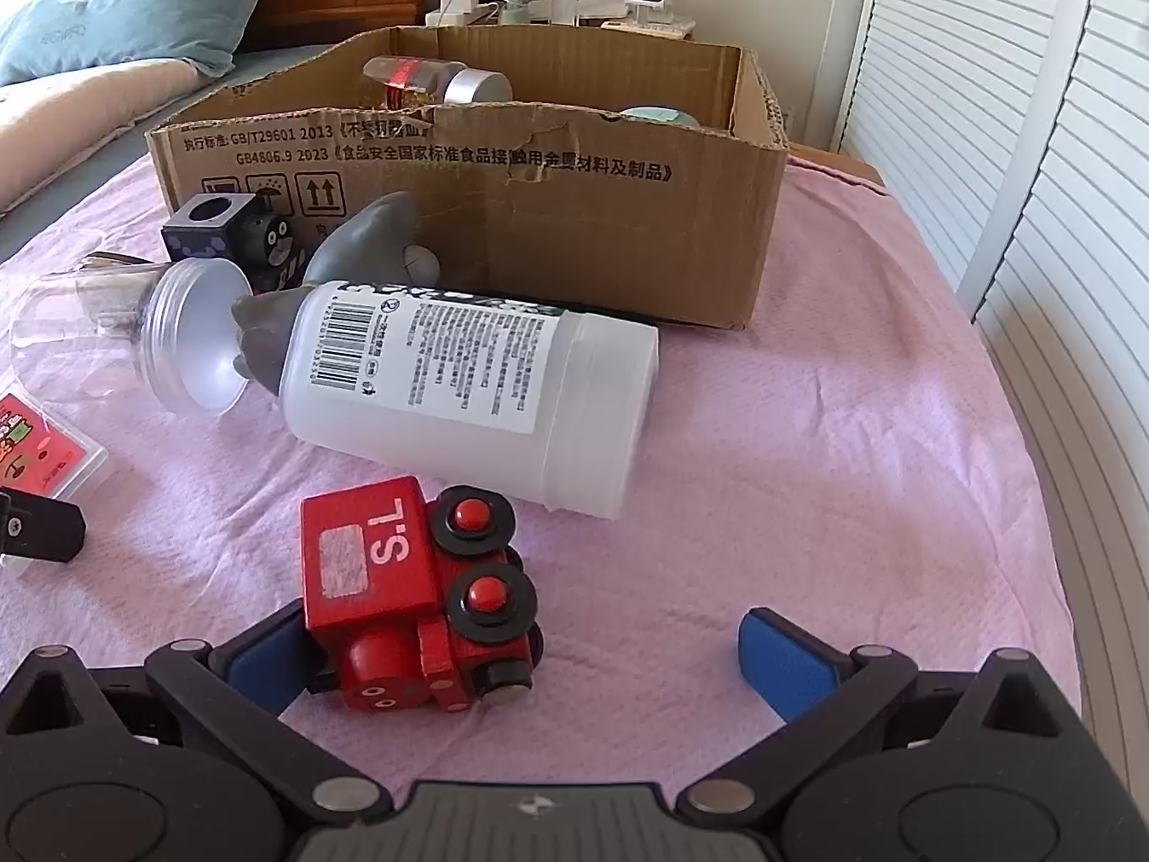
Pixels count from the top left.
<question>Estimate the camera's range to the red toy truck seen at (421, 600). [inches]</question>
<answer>4.9in</answer>
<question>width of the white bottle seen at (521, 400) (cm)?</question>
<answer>4.0cm</answer>
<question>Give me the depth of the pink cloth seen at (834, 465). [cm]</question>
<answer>18.8cm</answer>
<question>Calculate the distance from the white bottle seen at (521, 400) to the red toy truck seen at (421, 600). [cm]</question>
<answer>4.5cm</answer>
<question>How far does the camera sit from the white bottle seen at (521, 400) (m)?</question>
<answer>0.129m</answer>
